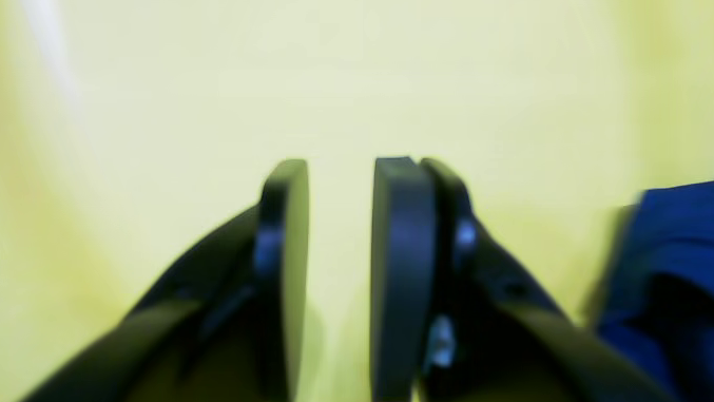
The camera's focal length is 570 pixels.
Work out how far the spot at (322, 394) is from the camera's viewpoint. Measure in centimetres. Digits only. 16.6
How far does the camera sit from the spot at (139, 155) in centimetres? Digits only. 18.0
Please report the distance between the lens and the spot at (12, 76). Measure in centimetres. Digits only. 18.0
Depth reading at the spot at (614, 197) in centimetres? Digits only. 20.8
